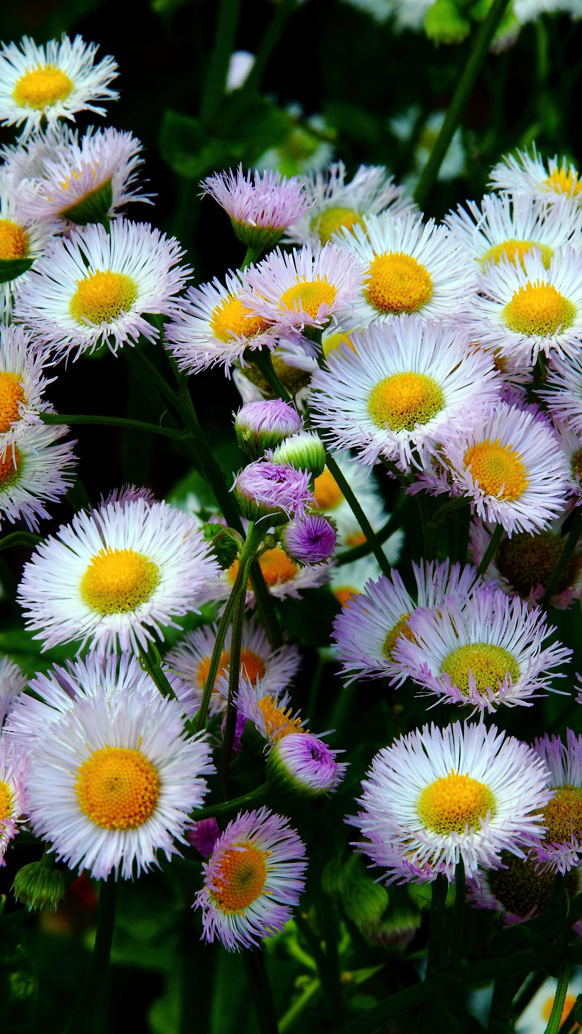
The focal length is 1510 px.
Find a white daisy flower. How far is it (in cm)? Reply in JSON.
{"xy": [449, 801], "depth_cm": 16.8}
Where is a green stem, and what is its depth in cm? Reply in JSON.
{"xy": [112, 423], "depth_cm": 19.1}
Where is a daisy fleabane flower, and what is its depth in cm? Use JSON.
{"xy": [116, 577], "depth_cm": 17.5}
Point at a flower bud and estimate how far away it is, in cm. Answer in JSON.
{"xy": [304, 765], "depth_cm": 16.6}
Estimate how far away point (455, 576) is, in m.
0.182
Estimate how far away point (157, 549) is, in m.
0.179
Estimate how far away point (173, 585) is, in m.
0.172
